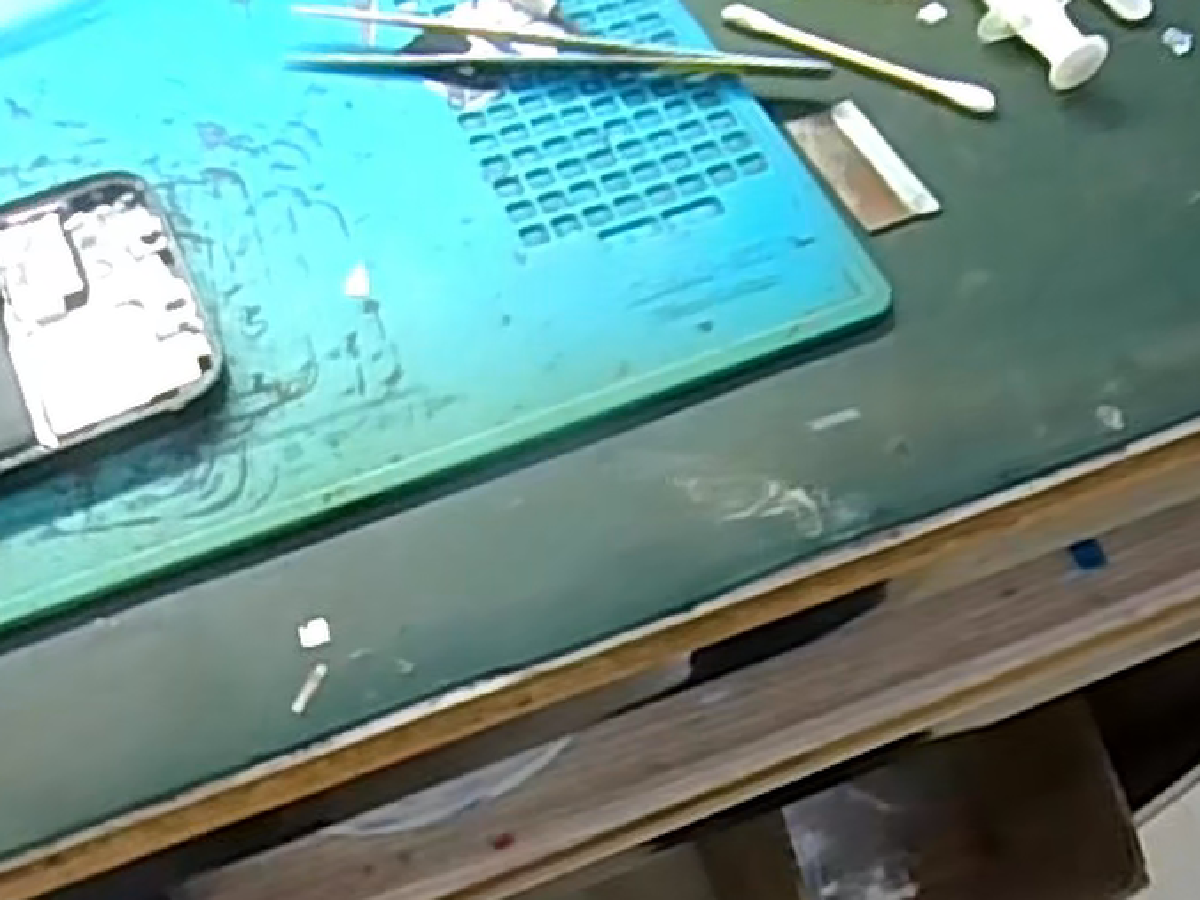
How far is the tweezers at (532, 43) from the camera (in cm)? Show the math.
Edges: (301, 57), (832, 68)
Real span across the line of sight ≈ 13.5 cm
Apparent span = √((832 − 301)² + (68 − 57)²) = 531 px
Focal length ≈ 1310 px
Distance = focal length × real span ÷ apparent span = 1310 × 13.5 ÷ 531 = 33.3 cm
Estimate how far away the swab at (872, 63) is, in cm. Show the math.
Edges: (720, 13), (997, 106)
Real span across the line of sight ≈ 7.4 cm
Apparent span = √((997 − 720)² + (106 − 13)²) = 292 px
Distance = focal length × real span ÷ apparent span = 1310 × 7.4 ÷ 292 = 33.2 cm
